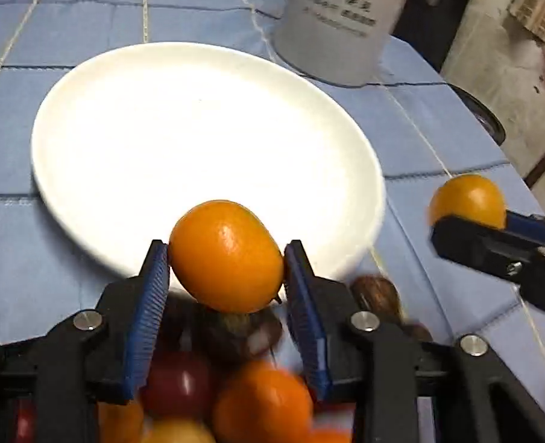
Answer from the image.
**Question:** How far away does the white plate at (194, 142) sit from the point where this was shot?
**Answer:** 286 millimetres

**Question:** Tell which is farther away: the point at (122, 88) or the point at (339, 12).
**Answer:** the point at (339, 12)

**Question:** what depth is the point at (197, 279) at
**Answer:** 110 millimetres

